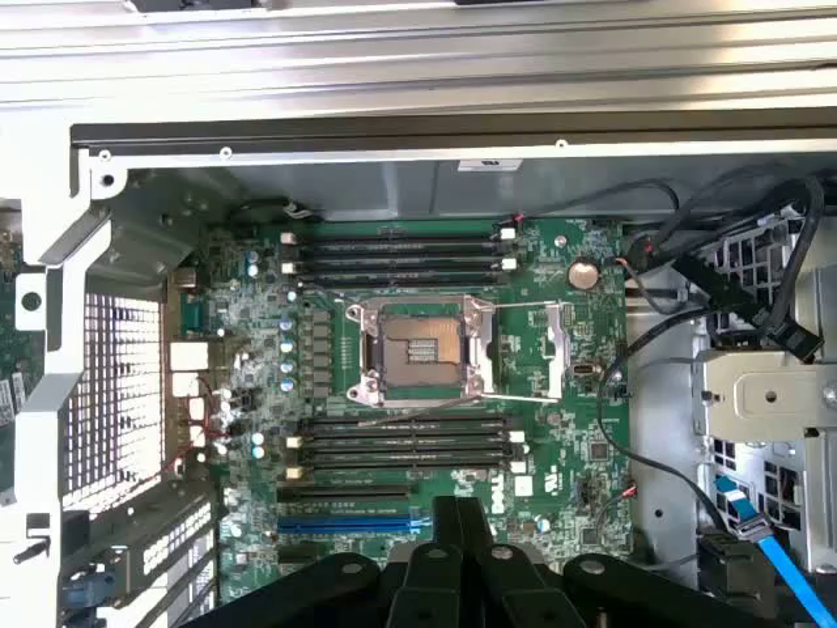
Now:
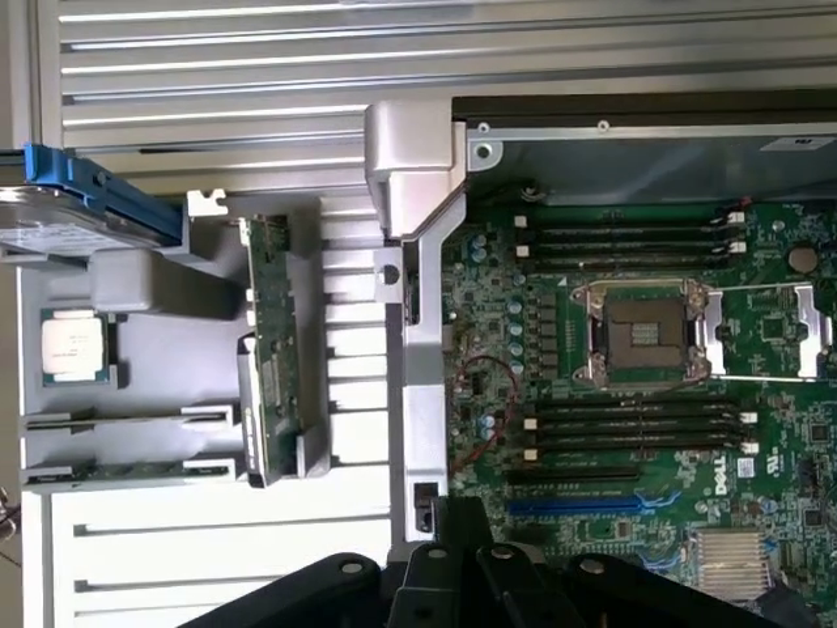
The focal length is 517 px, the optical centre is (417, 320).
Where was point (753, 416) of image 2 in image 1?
[520, 435]
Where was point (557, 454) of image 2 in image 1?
[332, 472]
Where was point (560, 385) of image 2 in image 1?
[335, 402]
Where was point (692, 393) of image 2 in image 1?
[469, 410]
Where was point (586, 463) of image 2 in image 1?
[361, 481]
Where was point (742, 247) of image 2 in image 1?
[512, 264]
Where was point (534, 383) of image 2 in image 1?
[309, 401]
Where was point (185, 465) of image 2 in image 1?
out of view
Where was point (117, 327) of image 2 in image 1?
out of view
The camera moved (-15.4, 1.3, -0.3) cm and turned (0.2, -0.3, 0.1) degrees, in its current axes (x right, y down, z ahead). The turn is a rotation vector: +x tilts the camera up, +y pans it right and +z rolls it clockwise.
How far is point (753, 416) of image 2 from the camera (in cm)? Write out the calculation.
Match in image 1: (520, 435)
Lens distortion: small
Without the rotation = (520, 435) rotated by (-0.2, 0.3, -0.1) degrees = (523, 437)
Disparity in x = 523 − 753 = -230 px
Pixels from centre = 523 − 417 = 106 px
Depth = (focal length × move right − pixels from centre × move ahead) ÷ disparity = (517 × (-15.4) − 106 × (-0.3)) ÷ (-230) = (-7961.8 − (-31.8)) ÷ (-230) = -7930 ÷ (-230) = 34.5 cm
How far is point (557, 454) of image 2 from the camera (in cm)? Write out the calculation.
Match in image 1: (332, 472)
Lens distortion: small
Without the rotation = (332, 472) rotated by (-0.2, 0.3, -0.1) degrees = (335, 474)
Disparity in x = 335 − 557 = -222 px
Pixels from centre = 335 − 417 = -82 px
Depth = (focal length × move right − pixels from centre × move ahead) ÷ disparity = (517 × (-15.4) − (-82) × (-0.3)) ÷ (-222) = (-7961.8 − 24.6) ÷ (-222) = -7986.4 ÷ (-222) = 36.0 cm
